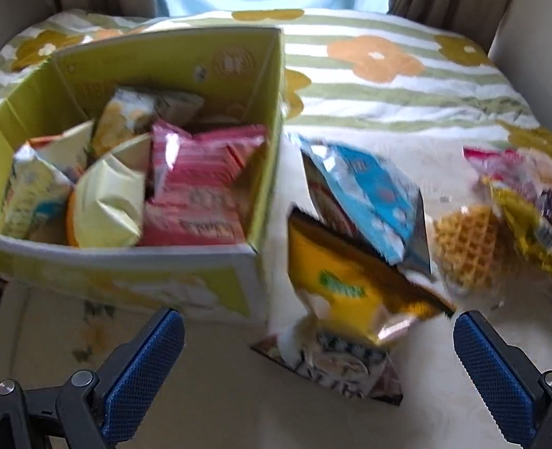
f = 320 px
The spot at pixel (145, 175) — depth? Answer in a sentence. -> That's 27.4 centimetres.
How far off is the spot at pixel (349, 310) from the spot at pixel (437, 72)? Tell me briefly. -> Close to 92.5 centimetres.
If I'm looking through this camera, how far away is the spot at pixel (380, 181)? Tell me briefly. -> Roughly 21.6 centimetres.
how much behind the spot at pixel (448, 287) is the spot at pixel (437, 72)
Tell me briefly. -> About 54.8 centimetres further away.
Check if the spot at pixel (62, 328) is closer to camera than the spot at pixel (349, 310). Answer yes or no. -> No.
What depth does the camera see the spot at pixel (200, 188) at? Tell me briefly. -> Roughly 24.8 centimetres.
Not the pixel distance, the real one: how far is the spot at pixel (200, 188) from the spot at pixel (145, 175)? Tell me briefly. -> About 6.7 centimetres.
